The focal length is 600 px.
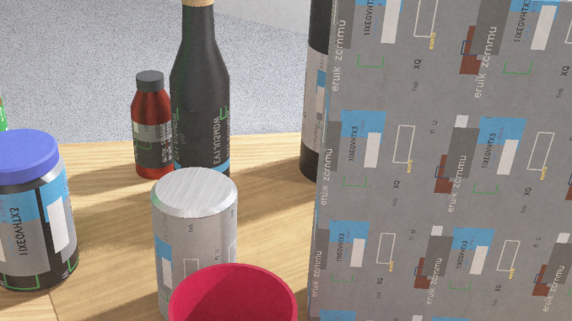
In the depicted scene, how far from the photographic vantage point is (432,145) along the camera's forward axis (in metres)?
0.398

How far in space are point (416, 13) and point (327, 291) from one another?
8.77 inches

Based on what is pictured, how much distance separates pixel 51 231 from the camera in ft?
1.609

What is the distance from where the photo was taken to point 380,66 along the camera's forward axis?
370mm

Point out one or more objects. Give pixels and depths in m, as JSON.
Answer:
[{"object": "box", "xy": [474, 161], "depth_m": 0.404}, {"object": "bottle", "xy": [200, 86], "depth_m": 0.561}, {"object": "jar", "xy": [24, 209], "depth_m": 0.466}]

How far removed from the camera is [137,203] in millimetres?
636

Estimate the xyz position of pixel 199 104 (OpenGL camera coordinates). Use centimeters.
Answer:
(-8.3, 5.3, -57.0)

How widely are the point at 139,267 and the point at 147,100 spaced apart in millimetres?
183

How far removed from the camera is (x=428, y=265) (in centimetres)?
45.1

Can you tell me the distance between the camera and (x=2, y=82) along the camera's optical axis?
265.9 cm

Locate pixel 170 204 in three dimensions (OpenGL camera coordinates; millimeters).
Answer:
(-84, -32, -432)

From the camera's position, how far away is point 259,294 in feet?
1.499

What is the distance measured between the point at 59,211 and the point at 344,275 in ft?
0.786

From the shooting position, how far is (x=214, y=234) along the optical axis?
0.441 m

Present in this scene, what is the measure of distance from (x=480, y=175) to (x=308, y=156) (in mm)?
291
